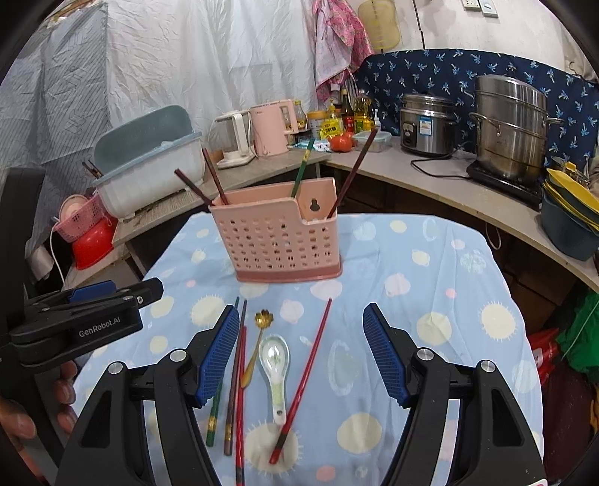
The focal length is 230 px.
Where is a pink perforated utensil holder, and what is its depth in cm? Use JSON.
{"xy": [279, 243], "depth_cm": 34.2}
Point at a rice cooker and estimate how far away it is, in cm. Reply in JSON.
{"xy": [427, 125], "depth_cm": 69.9}
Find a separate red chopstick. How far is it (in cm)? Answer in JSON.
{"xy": [304, 378], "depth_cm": 24.3}
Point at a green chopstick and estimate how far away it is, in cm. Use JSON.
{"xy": [214, 415], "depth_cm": 20.8}
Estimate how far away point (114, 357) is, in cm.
26.9
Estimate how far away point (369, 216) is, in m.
0.47
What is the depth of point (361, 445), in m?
0.17
